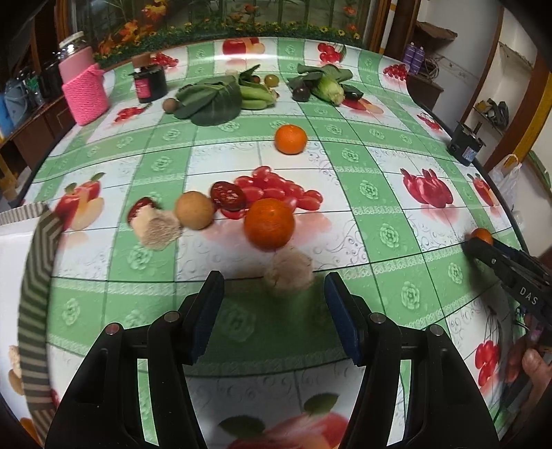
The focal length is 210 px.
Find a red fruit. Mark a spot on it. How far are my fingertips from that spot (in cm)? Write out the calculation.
Where the fingertips would meet: at (273, 281), depth: about 13.1 cm
Red fruit: at (307, 203), depth: about 16.6 cm
Forward = object depth - fingertip depth = 16.6 - 13.1 = 3.5 cm
Right of the fingertips: about 2.7 cm
Down from the fingertips: about -5.2 cm
Straight-line distance = sqrt(forward^2 + right^2 + down^2) = sqrt(3.5^2 + 2.7^2 + (-5.2)^2) = 6.8 cm
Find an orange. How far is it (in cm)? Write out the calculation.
Pixel: (269, 223)
Opposite edges: (256, 246), (282, 202)
Apparent size = sqrt((282 - 256)^2 + (246 - 202)^2) = 51 px
Physical size: about 3.2 cm
Depth = focal length * physical size / apparent size = 210 * 3.2 / 51 = 13.2 cm
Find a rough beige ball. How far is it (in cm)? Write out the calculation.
Pixel: (194, 211)
Opposite edges: (191, 228), (198, 191)
Apparent size = sqrt((198 - 191)^2 + (228 - 191)^2) = 38 px
Physical size: about 2.5 cm
Depth = focal length * physical size / apparent size = 210 * 2.5 / 38 = 13.8 cm
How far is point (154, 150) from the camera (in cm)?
19.4
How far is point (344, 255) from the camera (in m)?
0.144
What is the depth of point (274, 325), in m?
0.115
